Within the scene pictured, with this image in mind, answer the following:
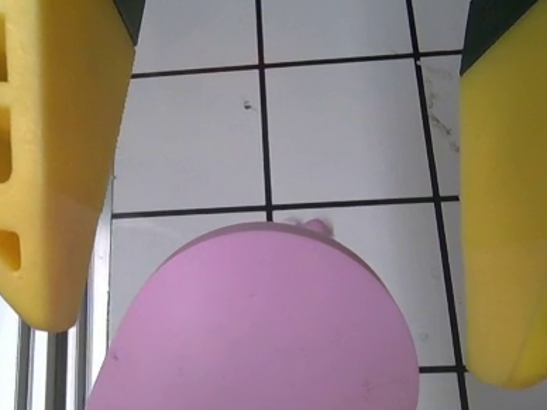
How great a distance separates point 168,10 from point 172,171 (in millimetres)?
122

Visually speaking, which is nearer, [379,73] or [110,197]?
[110,197]

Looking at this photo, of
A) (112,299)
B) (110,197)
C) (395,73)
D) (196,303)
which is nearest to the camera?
(196,303)

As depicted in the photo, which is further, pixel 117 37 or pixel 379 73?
pixel 379 73

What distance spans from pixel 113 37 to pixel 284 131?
27.6cm

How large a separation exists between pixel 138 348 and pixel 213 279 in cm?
1.3

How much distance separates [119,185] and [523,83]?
0.297 m

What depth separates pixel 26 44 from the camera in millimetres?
65

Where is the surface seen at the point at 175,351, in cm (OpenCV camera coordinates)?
(-1.2, 1.9, 6.8)

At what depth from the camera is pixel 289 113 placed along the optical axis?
36.7cm

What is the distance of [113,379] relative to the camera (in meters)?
0.068

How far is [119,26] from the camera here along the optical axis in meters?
0.091

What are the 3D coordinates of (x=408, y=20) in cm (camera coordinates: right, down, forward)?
(8.7, -12.1, 39.2)

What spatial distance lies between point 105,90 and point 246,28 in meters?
0.317

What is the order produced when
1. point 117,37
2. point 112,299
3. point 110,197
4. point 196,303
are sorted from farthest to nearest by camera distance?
point 110,197, point 112,299, point 117,37, point 196,303

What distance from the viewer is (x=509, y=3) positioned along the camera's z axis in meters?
0.089

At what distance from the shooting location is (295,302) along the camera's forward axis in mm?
69

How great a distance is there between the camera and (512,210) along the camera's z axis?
84mm

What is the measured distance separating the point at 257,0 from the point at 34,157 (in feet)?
1.176

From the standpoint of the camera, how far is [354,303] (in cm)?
7.0

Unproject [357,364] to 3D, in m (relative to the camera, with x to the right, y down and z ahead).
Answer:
(0.010, 0.020, 0.069)

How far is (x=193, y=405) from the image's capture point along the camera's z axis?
2.68 inches

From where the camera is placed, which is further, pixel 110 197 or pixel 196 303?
pixel 110 197
